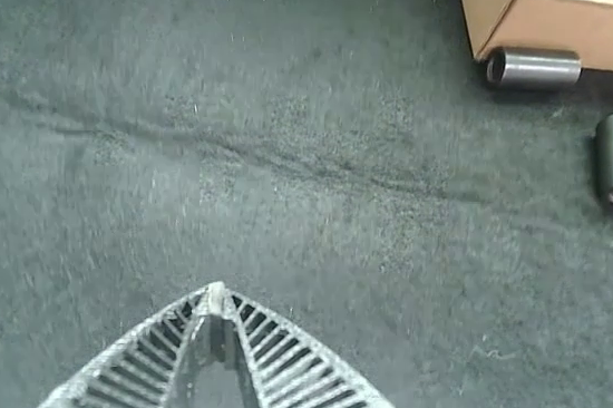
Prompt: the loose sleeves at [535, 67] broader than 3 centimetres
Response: no

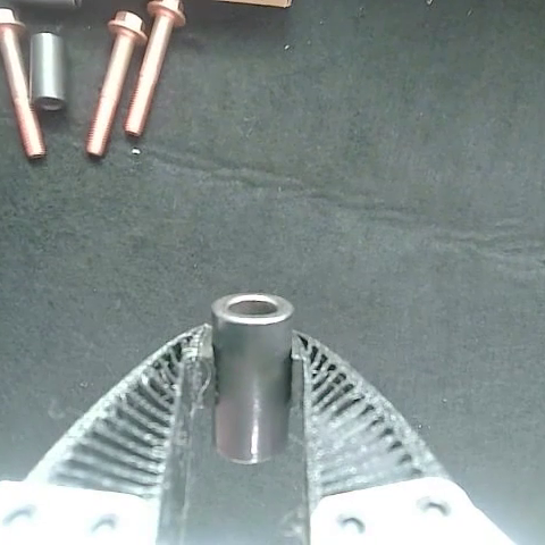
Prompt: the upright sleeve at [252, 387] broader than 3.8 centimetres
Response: no

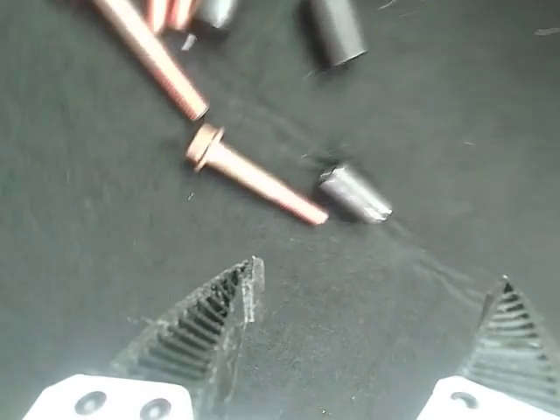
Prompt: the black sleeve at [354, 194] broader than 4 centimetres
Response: no

